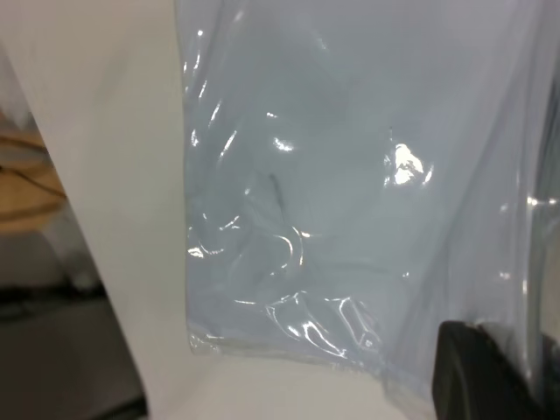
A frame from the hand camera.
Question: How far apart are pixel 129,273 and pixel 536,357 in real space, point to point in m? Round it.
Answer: 0.24 m.

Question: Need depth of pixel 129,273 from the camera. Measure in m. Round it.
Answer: 0.31 m.

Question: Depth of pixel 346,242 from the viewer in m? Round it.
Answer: 0.20 m.

